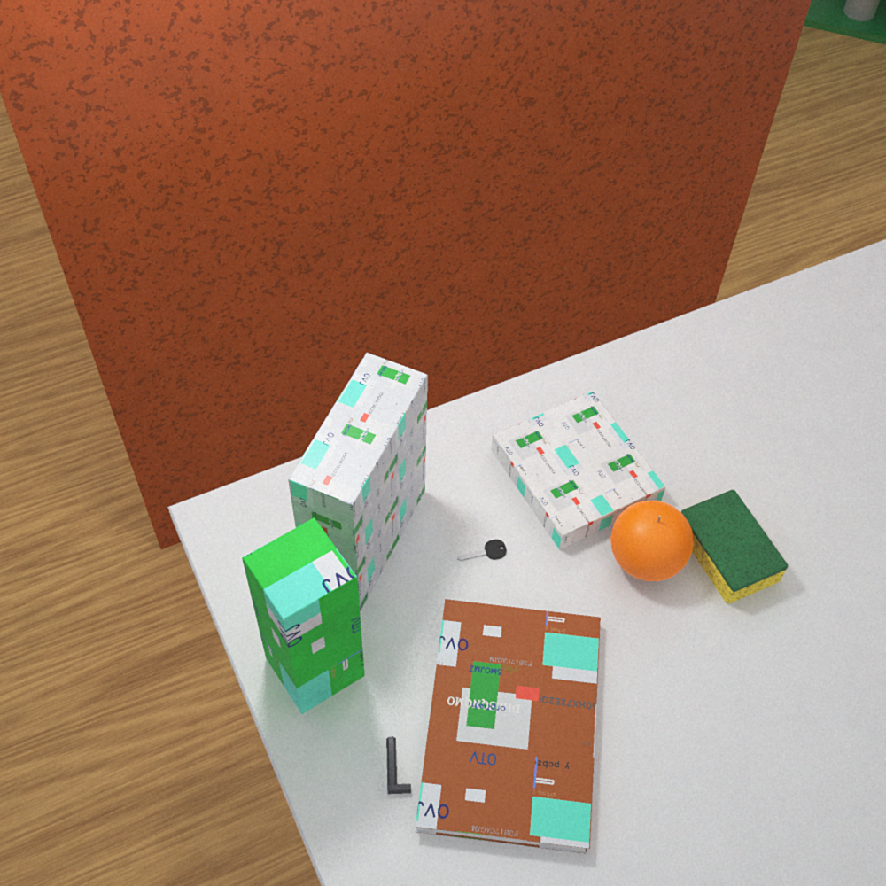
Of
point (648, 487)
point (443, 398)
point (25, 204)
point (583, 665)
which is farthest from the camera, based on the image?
point (25, 204)

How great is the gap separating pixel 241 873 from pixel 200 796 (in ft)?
0.414

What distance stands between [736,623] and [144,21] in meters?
0.844

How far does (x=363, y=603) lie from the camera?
3.853 feet

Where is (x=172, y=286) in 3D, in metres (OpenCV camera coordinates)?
(-0.340, -0.196, 1.480)

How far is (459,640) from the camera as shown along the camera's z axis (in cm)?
114.2

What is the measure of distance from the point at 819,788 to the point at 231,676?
982 millimetres

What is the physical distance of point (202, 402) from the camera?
1.682 meters

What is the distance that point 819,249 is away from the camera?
2.346 m

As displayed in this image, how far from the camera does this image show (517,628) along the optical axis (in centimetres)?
115.1

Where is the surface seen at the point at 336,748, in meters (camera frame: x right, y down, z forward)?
(-0.099, 0.283, 1.095)

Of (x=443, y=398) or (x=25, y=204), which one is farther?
(x=25, y=204)

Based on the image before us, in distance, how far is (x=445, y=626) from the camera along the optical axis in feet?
3.773

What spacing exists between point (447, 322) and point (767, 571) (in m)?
0.764

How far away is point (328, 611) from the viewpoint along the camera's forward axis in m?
0.986

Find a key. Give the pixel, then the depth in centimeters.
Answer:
(488,550), 121.5 centimeters

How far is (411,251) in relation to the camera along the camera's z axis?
5.354ft

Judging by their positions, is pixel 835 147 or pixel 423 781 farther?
pixel 835 147
